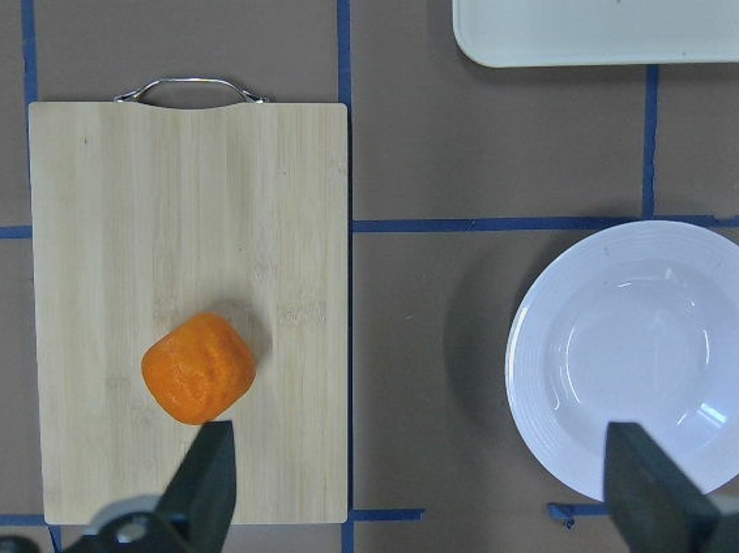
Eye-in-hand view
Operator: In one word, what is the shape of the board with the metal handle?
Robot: Rectangular
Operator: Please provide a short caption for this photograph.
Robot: An orange object rests on a wooden board beside a white plate on a surface marked with blue tape.
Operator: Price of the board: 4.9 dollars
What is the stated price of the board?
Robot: The stated price of the board is 4.9 dollars.
Operator: The orange located at (197, 369) — how wide is it in reality (mm)? Format: JSON
Robot: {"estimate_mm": 73}
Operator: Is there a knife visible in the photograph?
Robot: No, there is not.
